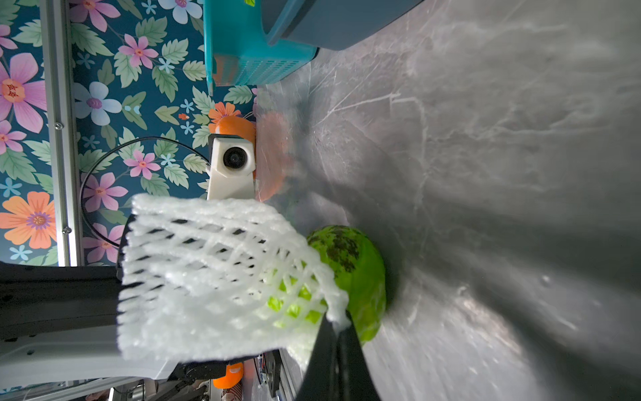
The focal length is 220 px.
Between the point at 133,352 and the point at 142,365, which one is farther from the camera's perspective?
the point at 142,365

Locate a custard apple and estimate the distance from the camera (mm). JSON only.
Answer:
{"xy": [361, 274], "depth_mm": 126}

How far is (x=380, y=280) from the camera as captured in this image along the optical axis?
0.437 ft

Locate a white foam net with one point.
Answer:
(208, 270)

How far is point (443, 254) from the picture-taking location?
11.1cm

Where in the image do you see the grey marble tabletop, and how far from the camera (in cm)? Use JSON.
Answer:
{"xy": [503, 139], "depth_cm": 8.9}

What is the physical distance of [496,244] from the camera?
0.298 feet

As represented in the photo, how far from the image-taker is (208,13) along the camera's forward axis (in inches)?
6.42

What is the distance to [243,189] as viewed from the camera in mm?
233

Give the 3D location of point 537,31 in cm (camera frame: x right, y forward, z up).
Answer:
(7.3, 7.9, 5.4)

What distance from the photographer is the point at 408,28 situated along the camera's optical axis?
0.131 meters

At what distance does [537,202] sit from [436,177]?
0.136 ft

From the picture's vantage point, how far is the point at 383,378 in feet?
0.489

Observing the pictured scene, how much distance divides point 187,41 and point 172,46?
0.037 m

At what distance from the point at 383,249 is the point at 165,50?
70.7 cm

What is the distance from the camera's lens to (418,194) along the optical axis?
0.125 m

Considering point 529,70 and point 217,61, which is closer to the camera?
point 529,70

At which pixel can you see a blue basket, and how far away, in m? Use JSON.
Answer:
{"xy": [243, 45], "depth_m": 0.194}

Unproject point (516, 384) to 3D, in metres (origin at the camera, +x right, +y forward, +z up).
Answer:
(0.070, 0.084, -0.066)

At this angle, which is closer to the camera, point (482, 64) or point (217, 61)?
point (482, 64)

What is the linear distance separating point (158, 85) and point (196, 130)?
0.405 ft
